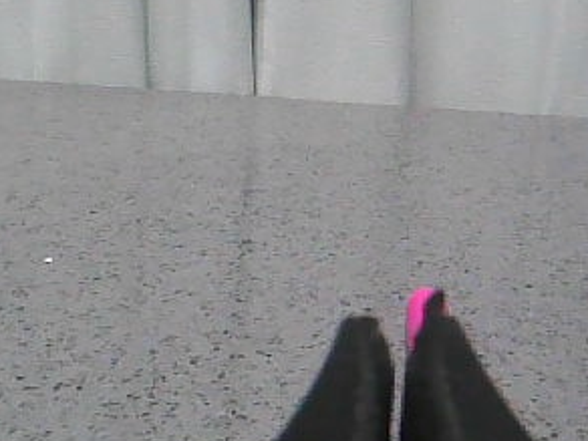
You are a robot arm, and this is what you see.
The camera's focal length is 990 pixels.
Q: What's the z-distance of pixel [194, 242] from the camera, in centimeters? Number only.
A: 44
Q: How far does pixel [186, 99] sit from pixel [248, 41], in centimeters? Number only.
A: 6
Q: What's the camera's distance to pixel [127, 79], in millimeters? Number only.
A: 674
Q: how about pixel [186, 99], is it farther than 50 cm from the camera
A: Yes
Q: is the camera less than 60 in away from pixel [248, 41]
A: Yes
